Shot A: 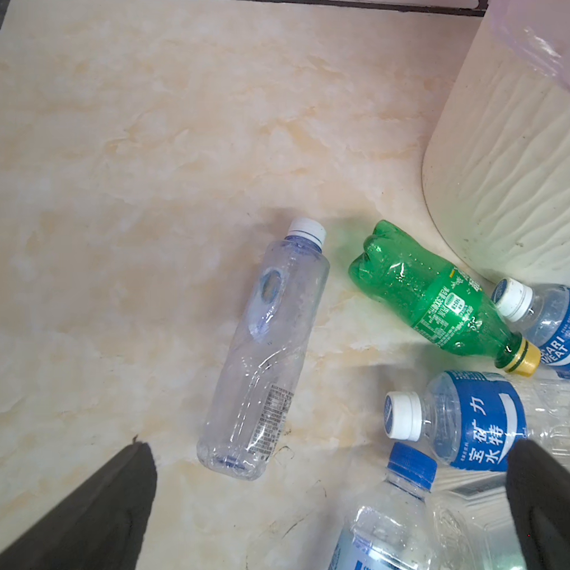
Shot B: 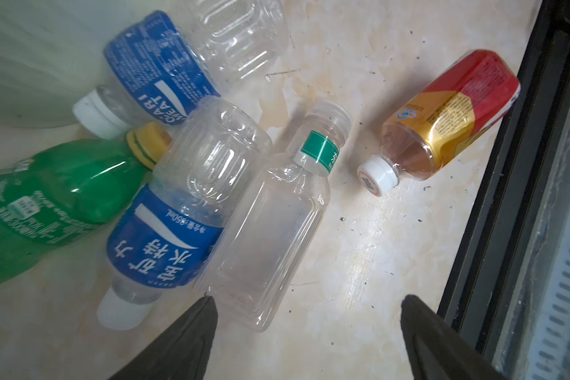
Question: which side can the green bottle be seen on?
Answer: left

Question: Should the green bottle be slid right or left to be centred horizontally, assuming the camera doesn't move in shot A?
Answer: left

